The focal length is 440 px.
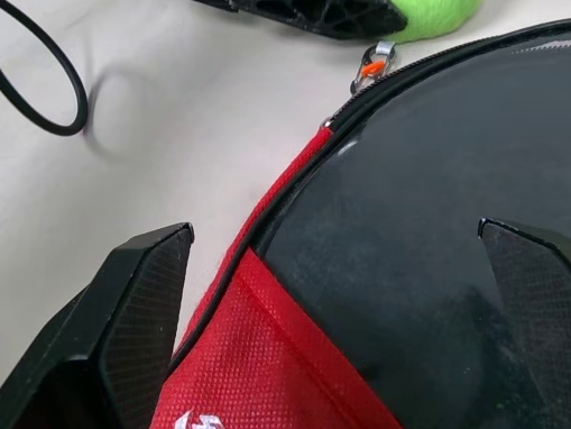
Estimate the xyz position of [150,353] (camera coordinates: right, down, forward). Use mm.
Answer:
(-23, 24, 77)

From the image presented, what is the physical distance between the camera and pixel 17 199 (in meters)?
0.230

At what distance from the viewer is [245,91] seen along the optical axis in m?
0.223

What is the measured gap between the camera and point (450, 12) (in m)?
0.193

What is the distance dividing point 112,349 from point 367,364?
87mm

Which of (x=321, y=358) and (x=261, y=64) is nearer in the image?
(x=321, y=358)

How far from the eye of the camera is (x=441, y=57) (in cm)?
16.6

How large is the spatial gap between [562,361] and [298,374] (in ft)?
0.235

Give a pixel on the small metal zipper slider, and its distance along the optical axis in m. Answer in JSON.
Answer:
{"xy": [371, 61], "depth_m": 0.199}

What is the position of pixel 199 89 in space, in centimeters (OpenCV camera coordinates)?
(-4.6, -6.7, 23.4)

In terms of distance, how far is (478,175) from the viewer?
14.7 cm

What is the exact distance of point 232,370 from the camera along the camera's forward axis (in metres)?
0.133

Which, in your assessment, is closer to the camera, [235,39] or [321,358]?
[321,358]

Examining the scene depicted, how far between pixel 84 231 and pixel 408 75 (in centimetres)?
16.0

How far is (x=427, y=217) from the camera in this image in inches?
5.69

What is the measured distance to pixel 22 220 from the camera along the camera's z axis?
0.222m

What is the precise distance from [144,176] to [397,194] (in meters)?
0.125

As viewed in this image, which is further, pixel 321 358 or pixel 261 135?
pixel 261 135
